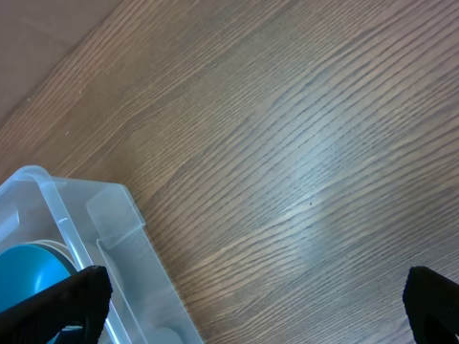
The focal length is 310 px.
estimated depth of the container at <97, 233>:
42.3 centimeters.
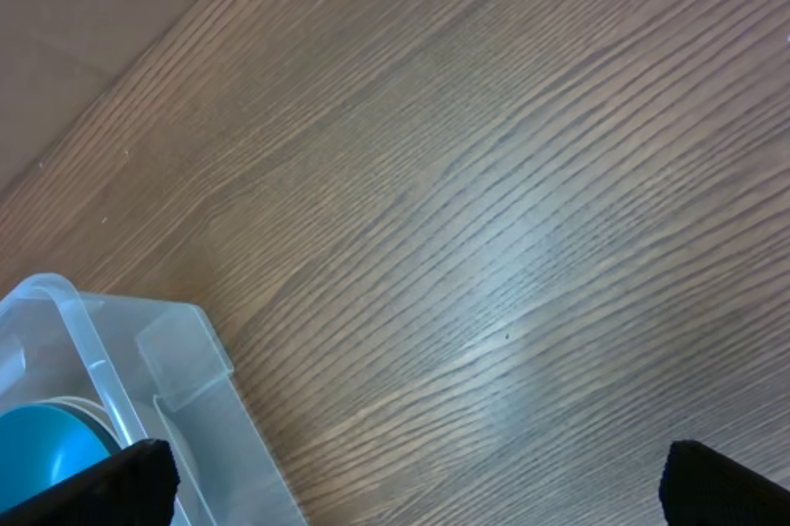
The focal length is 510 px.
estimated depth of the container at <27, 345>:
35.7 centimeters.
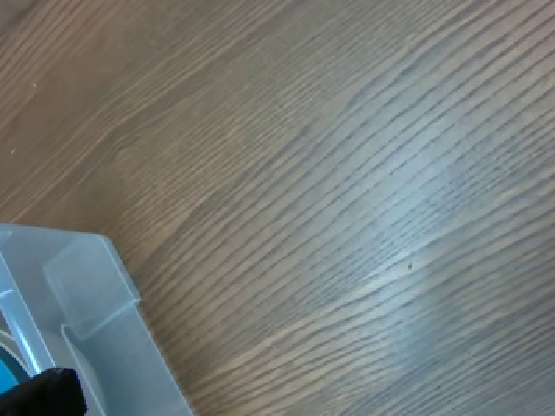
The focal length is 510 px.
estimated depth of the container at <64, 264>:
42.6 centimeters.
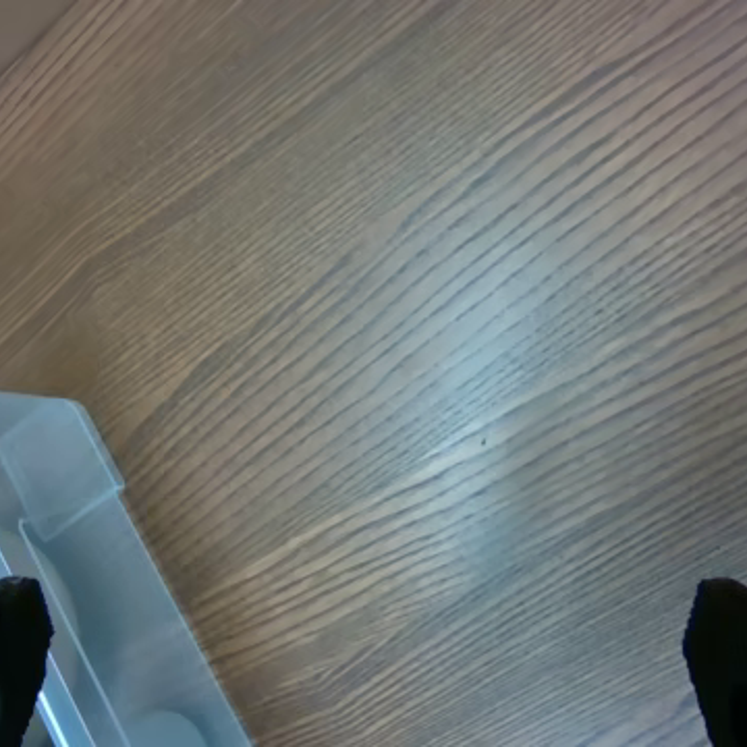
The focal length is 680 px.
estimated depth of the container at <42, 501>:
42.9 centimeters.
